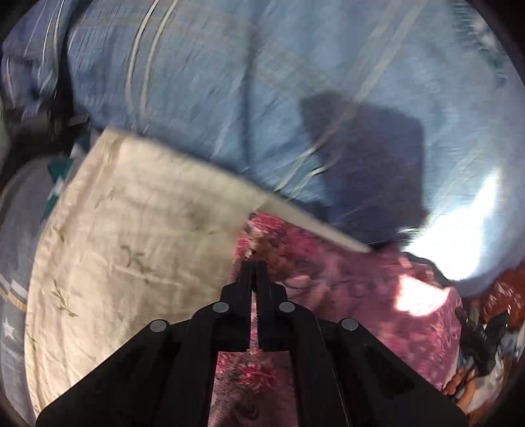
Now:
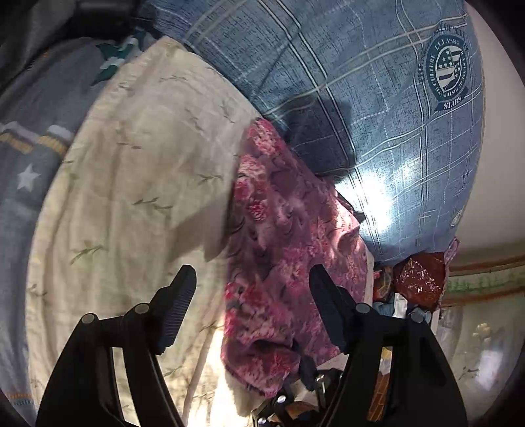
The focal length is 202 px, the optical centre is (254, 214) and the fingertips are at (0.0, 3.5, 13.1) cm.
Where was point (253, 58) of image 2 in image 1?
[217, 114]
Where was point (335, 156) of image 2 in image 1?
[397, 216]
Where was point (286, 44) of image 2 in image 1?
[244, 75]
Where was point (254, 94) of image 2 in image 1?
[248, 167]
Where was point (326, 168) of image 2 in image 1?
[388, 235]
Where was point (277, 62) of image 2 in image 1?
[249, 107]
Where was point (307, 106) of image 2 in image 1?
[333, 163]
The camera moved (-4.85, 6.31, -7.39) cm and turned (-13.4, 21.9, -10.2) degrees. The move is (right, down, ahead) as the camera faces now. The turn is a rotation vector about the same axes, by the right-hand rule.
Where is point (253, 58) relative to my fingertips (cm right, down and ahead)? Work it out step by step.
In image 1: (217, 114)
Lens distortion: large, but it mostly cancels out here
With the camera's turn undone = (217, 114) rotated by (13.4, -21.9, 10.2) degrees = (142, 6)
Disparity in x = 142 - 253 = -111 px
Pixels from centre = 142 - 254 = -112 px
Depth = (focal length * move right - pixels from centre * move ahead) / disparity = (202 * (-4.85) - (-112) * (-7.39)) / (-111) = (-979.7 - 827.68) / (-111) = -1807.38 / (-111) = 16.3 cm
Right of the camera: about -0.1 cm
Down from the camera: about -16.1 cm
From the fingertips = (right, down, depth) - fingertips = (-0.1, -16.1, 16.3) - (0.0, 3.5, 13.1) = (-0.1, -19.6, 3.2) cm
Would the fingertips close on that exact spot? no
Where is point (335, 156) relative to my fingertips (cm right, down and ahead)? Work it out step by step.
In image 1: (397, 216)
Lens distortion: too large to triangulate
Estimated depth: about 27.0 cm
Right of the camera: about 11.8 cm
Down from the camera: about -8.6 cm
From the fingertips = (right, down, depth) - fingertips = (11.8, -8.6, 27.0) - (0.0, 3.5, 13.1) = (11.8, -12.1, 13.9) cm
Would the fingertips close on that exact spot? no
